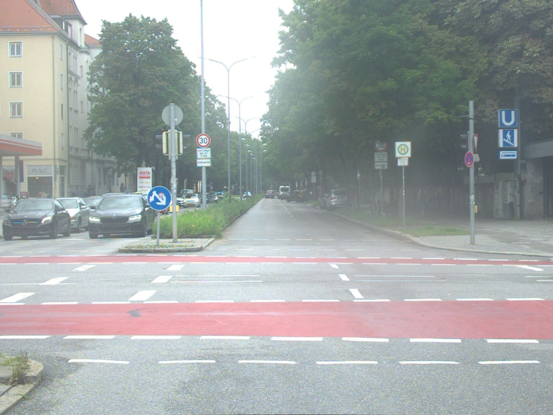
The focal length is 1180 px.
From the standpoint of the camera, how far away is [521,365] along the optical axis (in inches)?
412

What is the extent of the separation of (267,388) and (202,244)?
20.9 m

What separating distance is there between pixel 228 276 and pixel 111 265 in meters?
4.01

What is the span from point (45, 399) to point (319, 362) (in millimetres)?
2831

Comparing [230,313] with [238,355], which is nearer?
[238,355]

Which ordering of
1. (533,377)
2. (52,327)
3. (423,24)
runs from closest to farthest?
(533,377), (52,327), (423,24)

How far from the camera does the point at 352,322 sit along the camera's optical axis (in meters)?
13.5

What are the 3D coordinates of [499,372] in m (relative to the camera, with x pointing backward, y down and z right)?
(-9.88, 1.37, 1.86)

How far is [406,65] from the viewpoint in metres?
50.1

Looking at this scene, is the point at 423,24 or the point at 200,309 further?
the point at 423,24

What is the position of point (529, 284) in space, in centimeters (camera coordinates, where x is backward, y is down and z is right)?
(-1886, 122, 404)

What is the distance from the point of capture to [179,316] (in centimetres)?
1420

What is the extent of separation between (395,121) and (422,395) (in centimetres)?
3841

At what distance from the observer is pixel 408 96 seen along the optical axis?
167ft

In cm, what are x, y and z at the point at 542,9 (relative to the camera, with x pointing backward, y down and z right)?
(-4518, -751, 1017)

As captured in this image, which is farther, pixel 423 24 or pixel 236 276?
pixel 423 24

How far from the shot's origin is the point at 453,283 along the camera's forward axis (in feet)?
62.6

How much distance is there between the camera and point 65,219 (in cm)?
4015

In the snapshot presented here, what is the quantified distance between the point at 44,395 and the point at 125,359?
6.54 feet

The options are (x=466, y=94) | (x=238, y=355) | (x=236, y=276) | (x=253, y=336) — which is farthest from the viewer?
(x=466, y=94)

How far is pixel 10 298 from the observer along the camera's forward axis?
16.8m

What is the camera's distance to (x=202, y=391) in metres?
9.00

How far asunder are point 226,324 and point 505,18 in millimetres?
37434
